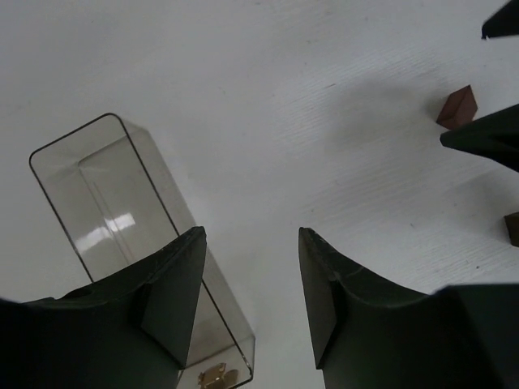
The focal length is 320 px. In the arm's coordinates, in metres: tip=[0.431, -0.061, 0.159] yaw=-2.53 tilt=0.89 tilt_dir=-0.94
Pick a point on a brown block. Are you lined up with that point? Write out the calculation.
Brown block: pixel (460, 109)
Spot straight below the gripper: (259, 217)
Offset right in the picture ~ 0.167 m
Offset up in the picture ~ 0.090 m
Picture right, in the arm's axes = (cos(yaw), sin(yaw)) = (cos(-2.53), sin(-2.53)) = (-0.819, -0.574)
Picture up, in the arm's axes = (-sin(yaw), cos(yaw)) = (0.574, -0.819)
Move = offset right * picture right + offset up * picture up = 0.167 * (-0.819, -0.574) + 0.090 * (0.574, -0.819) = (-0.085, -0.170) m
Goal = tip + move = (0.431, -0.061) + (-0.085, -0.170) = (0.346, -0.231) m
Length of the move = sqrt((-0.085)**2 + (-0.170)**2) = 0.190 m
Lined up (within 0.02 m)? 0.190 >= 0.02, so no
